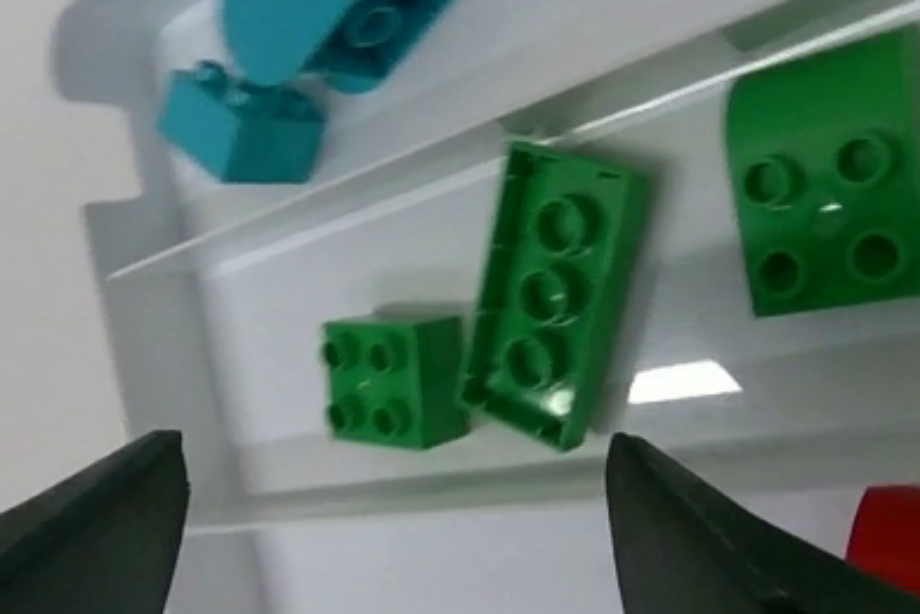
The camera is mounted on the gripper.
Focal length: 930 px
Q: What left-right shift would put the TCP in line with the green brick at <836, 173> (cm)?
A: Right by 7.4 centimetres
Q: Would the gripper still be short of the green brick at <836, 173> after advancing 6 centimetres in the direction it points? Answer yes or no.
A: No
